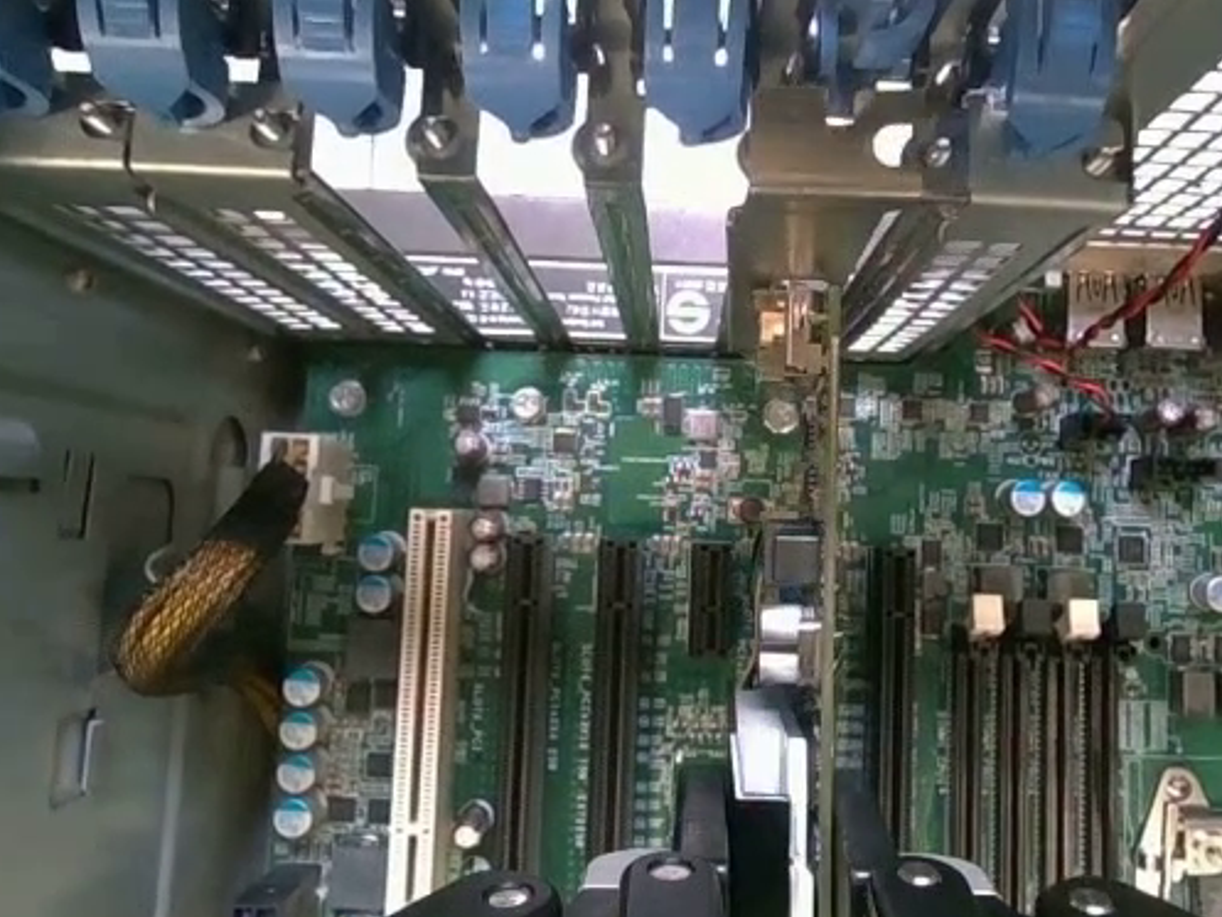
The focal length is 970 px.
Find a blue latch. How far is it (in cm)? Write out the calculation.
Position in the image: (706, 40)
Opposite edges: (645, 48), (746, 51)
Span in the image = √((746 - 645)² + (51 - 48)²) = 101 px
Physical span ≈ 1.1 cm
Distance from the camera = focal length · physical span / span in the image = 970 · 1.1 / 101 = 10.6 cm
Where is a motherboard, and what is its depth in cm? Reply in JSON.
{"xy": [1100, 473], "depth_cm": 22.7}
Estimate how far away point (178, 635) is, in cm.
15.2
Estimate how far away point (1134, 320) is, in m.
0.218
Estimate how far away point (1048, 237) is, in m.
0.131
